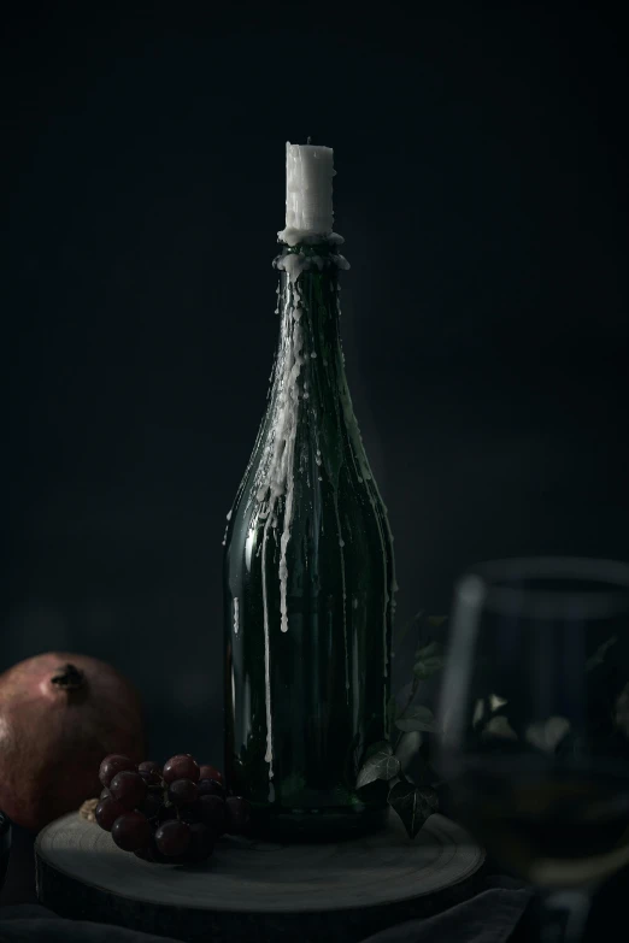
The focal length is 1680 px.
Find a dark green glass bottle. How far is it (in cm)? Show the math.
Position in the image: (306, 585)
Opposite edges: (306, 836), (311, 243)
Span in the image = √((311 − 306)² + (836 − 243)²) = 593 px
True span ≈ 30.2 cm
Depth = focal length × true span / span in the image = 1680 × 30.2 / 593 = 85.6 cm
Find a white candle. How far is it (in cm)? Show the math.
Position in the image: (307, 193)
Opposite edges: (305, 241), (311, 145)
Span in the image = √((311 − 305)² + (241 − 145)²) = 96 px
True span ≈ 4.9 cm
Depth = focal length × true span / span in the image = 1680 × 4.9 / 96 = 85.8 cm
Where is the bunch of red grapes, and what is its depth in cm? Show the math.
Position in the image: (166, 808)
Opposite edges: (100, 795), (246, 823)
Span in the image = √((246 − 100)² + (823 − 795)²) = 149 px
True span ≈ 7.2 cm
Depth = focal length × true span / span in the image = 1680 × 7.2 / 149 = 81.2 cm
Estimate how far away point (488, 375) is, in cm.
99.8
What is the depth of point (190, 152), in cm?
102.9
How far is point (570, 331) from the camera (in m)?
0.986
